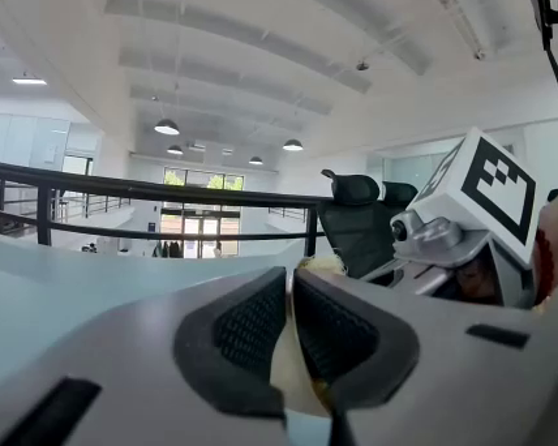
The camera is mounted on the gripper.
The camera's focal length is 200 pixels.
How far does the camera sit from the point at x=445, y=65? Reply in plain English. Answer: Close to 2.06 meters.
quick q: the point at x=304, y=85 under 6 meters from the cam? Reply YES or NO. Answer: YES.
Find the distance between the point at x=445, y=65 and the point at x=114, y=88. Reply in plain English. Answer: Estimated: 6.60 meters.
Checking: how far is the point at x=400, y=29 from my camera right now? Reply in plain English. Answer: 1.67 meters or so.
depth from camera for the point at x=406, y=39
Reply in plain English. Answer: I'd estimate 1.83 meters.
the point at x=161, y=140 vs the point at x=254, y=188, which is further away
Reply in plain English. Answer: Looks like the point at x=254, y=188.
